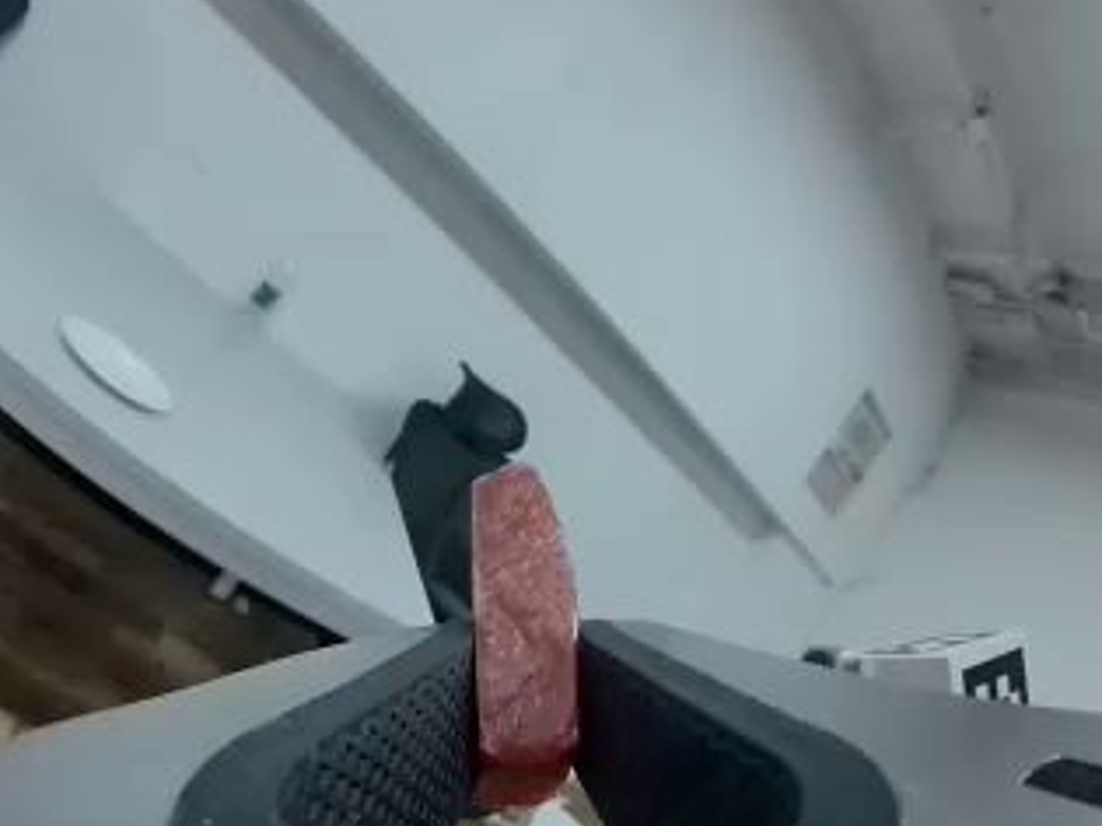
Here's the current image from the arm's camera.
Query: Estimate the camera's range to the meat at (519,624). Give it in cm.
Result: 10.1 cm
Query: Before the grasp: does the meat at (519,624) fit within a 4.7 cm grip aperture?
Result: yes
